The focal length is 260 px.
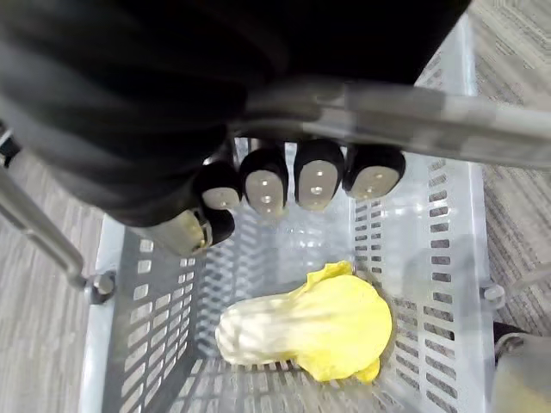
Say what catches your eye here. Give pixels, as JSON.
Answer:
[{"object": "basket", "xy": [155, 327]}]

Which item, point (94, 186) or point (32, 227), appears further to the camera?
point (32, 227)

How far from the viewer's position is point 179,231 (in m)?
0.09

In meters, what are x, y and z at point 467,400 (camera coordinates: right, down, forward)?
(0.119, 0.110, 0.153)

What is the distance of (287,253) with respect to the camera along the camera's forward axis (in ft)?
1.18

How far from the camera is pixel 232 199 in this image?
95mm

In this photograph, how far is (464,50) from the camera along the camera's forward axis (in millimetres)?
175

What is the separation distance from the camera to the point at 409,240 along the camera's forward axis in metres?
0.24

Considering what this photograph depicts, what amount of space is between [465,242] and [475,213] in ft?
0.07

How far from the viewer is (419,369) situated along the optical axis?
0.22m

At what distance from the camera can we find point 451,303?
18.2cm

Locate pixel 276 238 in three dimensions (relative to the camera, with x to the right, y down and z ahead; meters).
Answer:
(0.011, 0.031, 0.367)

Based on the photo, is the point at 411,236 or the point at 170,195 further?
the point at 411,236

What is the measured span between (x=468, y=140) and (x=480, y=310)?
0.419 feet

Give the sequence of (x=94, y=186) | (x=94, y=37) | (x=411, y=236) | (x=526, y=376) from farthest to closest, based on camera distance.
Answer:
(x=411, y=236) → (x=526, y=376) → (x=94, y=186) → (x=94, y=37)

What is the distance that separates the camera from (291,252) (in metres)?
0.36

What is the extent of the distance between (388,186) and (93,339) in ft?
0.56

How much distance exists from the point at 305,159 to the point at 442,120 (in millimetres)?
39
